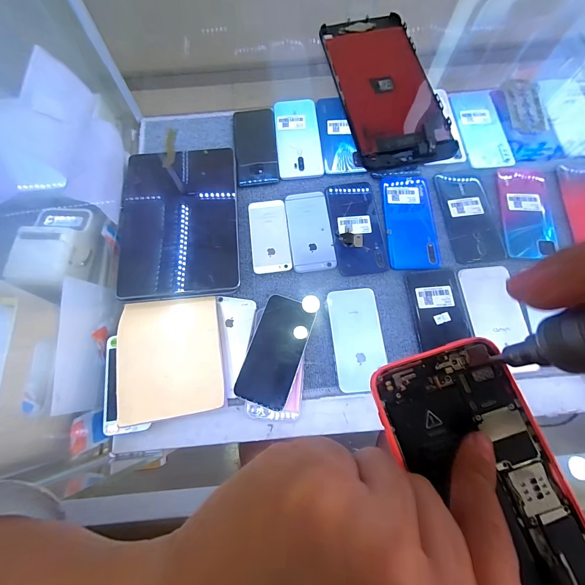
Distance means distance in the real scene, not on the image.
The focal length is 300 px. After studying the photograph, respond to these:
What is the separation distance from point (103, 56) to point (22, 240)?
0.972 ft

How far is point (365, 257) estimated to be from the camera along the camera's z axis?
44.8 centimetres

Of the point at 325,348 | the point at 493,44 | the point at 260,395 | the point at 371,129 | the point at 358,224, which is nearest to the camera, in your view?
the point at 371,129

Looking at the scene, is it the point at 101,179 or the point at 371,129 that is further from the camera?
the point at 101,179

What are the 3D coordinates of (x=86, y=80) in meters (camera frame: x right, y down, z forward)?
(-0.320, -0.329, 0.458)

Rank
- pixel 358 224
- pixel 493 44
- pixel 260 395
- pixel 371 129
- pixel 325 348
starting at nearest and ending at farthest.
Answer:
pixel 371 129 → pixel 260 395 → pixel 325 348 → pixel 358 224 → pixel 493 44

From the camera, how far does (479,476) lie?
10.6 centimetres

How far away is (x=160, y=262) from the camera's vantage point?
26.67 inches

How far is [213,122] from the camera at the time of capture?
0.531m

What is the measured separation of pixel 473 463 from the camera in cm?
11.0

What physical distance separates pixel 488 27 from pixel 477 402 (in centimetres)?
177.0

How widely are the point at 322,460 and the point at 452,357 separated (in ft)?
0.289

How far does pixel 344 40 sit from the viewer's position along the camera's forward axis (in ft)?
0.648

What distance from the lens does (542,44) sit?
4.067ft

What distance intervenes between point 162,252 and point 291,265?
38.2cm

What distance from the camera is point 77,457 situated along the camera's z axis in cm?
35.8

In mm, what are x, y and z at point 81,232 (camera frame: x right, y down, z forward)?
(-295, -84, 412)

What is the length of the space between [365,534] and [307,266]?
15.40 inches

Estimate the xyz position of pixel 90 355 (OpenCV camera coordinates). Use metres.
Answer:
(-0.261, 0.081, 0.381)

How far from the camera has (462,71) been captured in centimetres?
139.5

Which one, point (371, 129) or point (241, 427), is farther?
point (241, 427)

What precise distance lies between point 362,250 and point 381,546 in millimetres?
414

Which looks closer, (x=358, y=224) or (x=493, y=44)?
(x=358, y=224)
